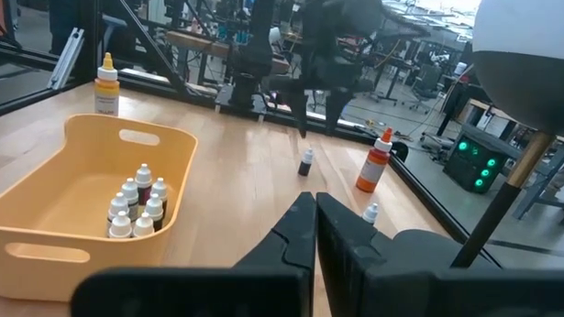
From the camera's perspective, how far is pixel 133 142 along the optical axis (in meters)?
0.356

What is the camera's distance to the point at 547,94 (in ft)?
0.749

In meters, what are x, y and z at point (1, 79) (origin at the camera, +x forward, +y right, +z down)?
(0.574, -0.551, -0.156)

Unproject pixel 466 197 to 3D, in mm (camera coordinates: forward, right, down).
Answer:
(2563, 1611, 341)

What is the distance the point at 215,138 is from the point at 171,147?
20.8 centimetres

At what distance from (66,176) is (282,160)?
0.335 metres

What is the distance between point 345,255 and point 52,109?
620 mm

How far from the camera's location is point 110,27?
2.226 feet

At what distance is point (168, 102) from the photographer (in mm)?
680

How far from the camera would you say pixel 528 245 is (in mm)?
2063

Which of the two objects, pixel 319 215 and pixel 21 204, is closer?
pixel 319 215

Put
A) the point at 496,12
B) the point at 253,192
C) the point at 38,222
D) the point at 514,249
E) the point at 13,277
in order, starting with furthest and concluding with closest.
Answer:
1. the point at 514,249
2. the point at 253,192
3. the point at 38,222
4. the point at 496,12
5. the point at 13,277

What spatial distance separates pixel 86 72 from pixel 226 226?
586mm

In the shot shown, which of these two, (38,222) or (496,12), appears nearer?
(496,12)

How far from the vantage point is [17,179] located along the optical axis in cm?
33.1

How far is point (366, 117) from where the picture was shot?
11.394ft

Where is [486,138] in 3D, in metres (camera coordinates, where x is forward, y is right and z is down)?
(2.699, 1.882, -0.181)

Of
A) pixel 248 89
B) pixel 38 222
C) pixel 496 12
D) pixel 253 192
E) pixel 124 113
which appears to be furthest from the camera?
pixel 248 89

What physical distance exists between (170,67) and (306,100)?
1.247ft

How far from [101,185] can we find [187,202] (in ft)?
0.331

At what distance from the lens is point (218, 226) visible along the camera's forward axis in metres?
0.344

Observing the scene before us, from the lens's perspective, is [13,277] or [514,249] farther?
[514,249]

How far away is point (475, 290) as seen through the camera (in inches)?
1.41
